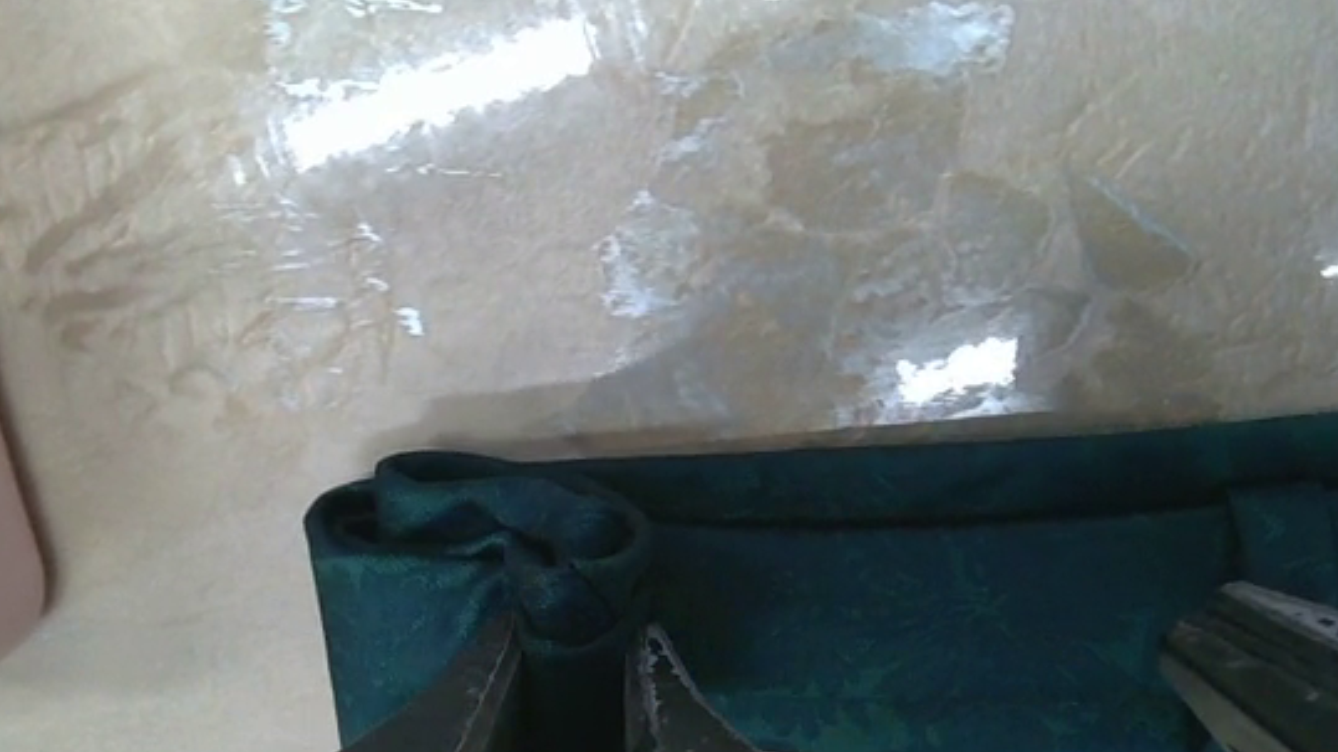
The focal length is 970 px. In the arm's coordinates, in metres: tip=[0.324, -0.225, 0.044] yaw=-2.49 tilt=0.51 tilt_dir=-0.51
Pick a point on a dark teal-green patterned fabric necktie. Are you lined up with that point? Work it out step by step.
Dark teal-green patterned fabric necktie: at (954, 606)
Going straight down, the gripper lands at: (578, 639)
Gap right in the image ≈ 0.058 m
Gap up in the image ≈ 0.000 m
Image right, in the arm's axes = (cos(yaw), sin(yaw)) = (cos(-2.49), sin(-2.49)) = (-0.795, -0.606)
Image up, in the arm's axes = (-sin(yaw), cos(yaw)) = (0.606, -0.795)
Move = gap right * image right + gap up * image up = 0.058 * (-0.795, -0.606) + 0.000 * (0.606, -0.795) = (-0.046, -0.035) m
Goal = tip + move = (0.324, -0.225) + (-0.046, -0.035) = (0.278, -0.260) m
Length of the move = sqrt((-0.046)^2 + (-0.035)^2) = 0.058 m
Lined up (within 0.02 m)? 0.058 >= 0.02, so no
